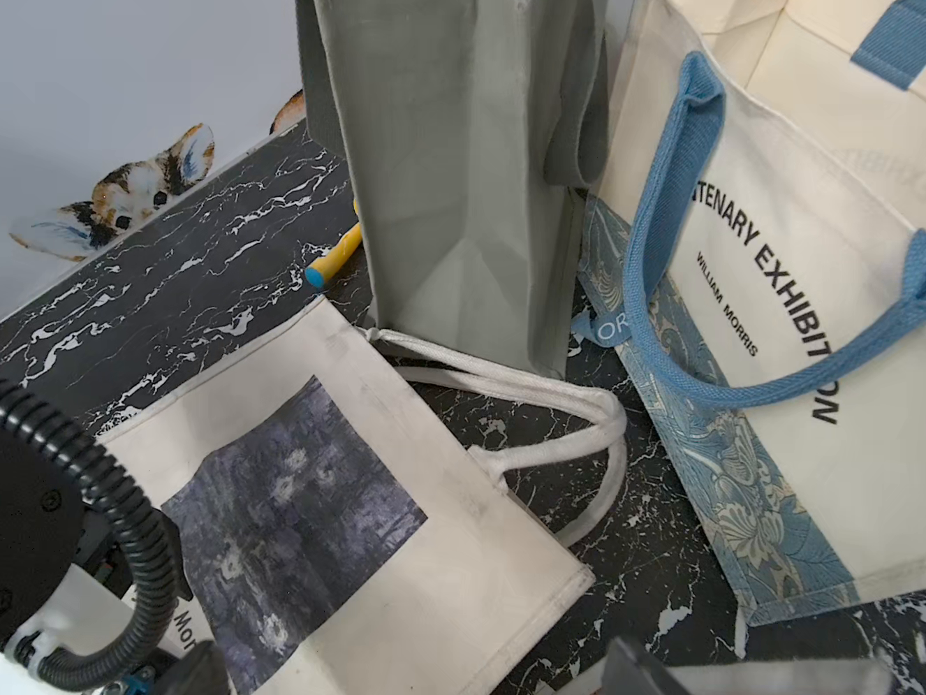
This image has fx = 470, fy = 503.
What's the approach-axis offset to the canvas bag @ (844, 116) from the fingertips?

10.9in

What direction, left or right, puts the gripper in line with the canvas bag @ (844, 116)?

Right

